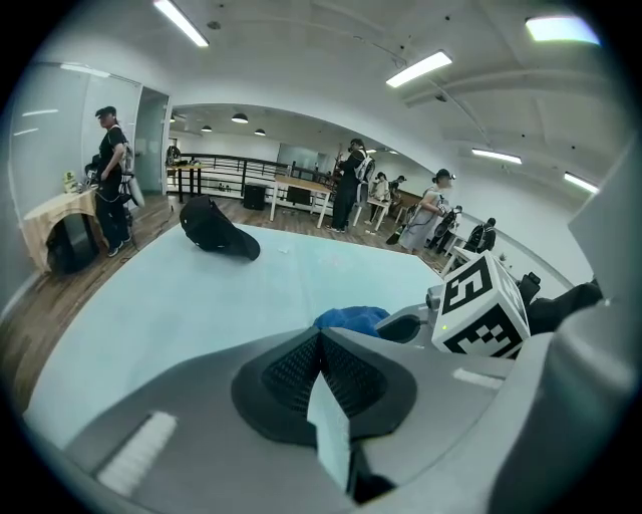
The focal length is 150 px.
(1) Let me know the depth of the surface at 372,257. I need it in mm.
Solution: Somewhere near 610mm.
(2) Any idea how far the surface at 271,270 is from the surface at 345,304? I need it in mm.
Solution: My estimate is 204mm.
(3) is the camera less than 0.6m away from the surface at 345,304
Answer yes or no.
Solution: Yes.
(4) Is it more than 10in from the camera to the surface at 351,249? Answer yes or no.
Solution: Yes.
